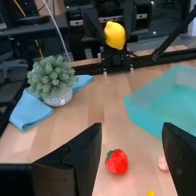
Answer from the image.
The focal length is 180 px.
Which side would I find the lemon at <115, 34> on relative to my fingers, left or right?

left

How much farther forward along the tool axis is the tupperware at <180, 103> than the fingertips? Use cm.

37.8

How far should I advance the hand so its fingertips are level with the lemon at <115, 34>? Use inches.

10.3

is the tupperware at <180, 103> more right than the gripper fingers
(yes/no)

yes

